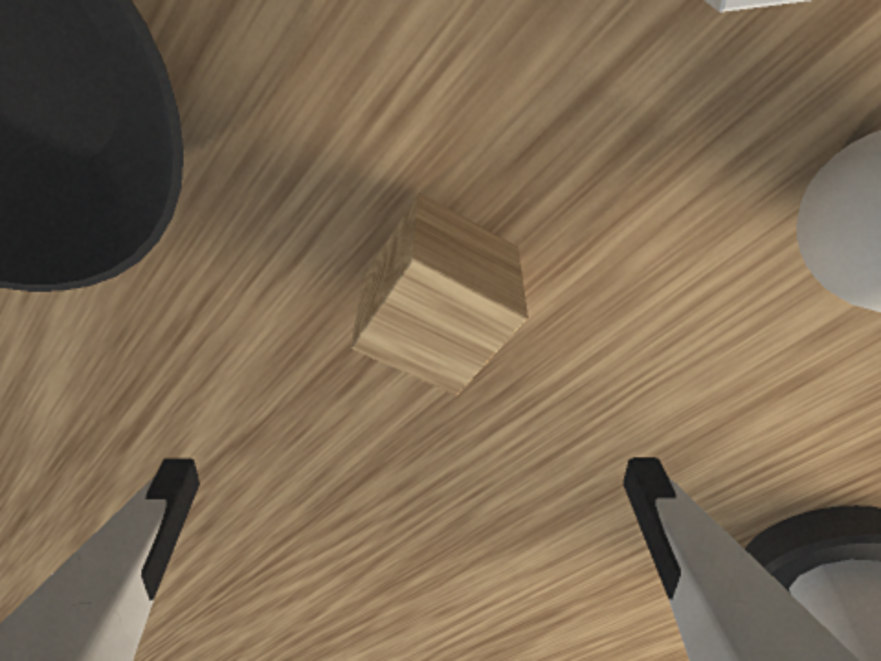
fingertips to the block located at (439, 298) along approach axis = 9.0 cm
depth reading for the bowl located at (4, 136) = 21.3 cm
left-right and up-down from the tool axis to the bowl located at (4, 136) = Left 13.9 cm, up 2.8 cm
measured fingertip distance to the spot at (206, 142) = 15.2 cm
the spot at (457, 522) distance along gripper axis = 16.1 cm
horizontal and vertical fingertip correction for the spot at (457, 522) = Right 2.5 cm, down 19.4 cm
